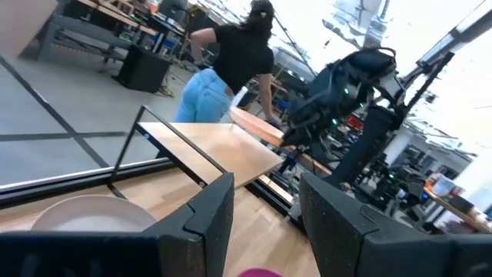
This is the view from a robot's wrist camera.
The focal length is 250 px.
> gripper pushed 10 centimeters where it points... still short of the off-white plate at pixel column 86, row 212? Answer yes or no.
Yes
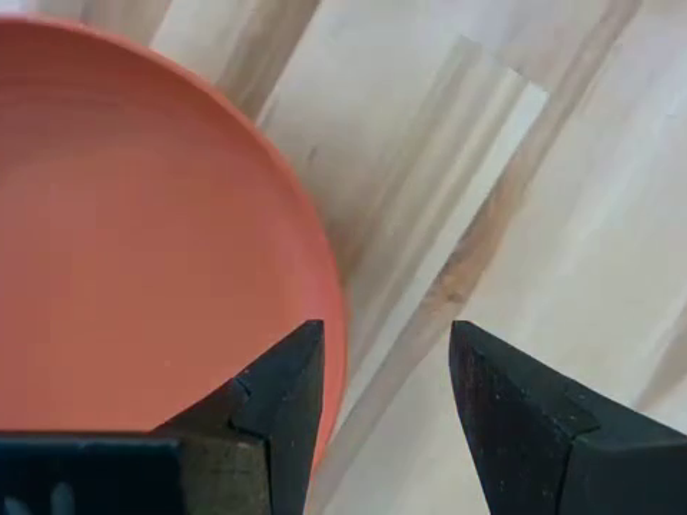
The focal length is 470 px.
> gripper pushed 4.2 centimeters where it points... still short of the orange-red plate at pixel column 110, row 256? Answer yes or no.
Yes
